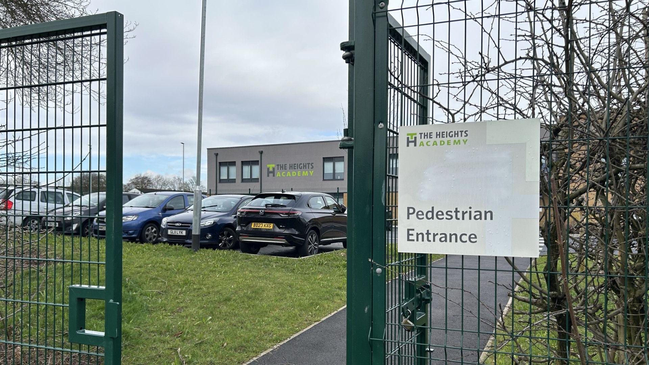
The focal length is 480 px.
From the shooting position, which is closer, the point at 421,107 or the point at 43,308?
the point at 421,107

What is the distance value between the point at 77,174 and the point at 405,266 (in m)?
2.15

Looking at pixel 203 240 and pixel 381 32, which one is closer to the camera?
pixel 381 32

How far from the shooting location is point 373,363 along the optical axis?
2.22 m

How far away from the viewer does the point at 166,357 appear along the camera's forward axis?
4461 mm

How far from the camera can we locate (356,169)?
2.23 meters

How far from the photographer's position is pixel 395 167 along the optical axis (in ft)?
7.82

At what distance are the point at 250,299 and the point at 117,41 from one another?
4470 millimetres

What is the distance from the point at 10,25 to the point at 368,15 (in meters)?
7.84

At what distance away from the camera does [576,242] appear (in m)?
2.82

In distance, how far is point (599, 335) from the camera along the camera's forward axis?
244 cm

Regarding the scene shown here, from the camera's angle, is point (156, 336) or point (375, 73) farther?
point (156, 336)

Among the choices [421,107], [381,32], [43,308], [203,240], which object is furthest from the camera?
[203,240]

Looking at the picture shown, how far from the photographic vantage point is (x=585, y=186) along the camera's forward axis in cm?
255

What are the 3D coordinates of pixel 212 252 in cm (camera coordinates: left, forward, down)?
(240, 1032, 150)

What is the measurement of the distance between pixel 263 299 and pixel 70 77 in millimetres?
4138

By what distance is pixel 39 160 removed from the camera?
3.18 metres

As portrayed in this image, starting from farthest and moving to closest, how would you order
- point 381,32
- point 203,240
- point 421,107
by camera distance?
point 203,240 > point 421,107 > point 381,32

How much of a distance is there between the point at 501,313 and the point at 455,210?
2.50 ft

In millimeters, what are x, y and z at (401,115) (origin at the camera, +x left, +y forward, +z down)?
(-404, 2529, -353)

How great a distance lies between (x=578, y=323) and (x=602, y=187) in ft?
2.19

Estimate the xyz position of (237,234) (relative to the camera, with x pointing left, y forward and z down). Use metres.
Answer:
(1.99, 11.07, 1.19)

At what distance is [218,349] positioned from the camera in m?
4.68
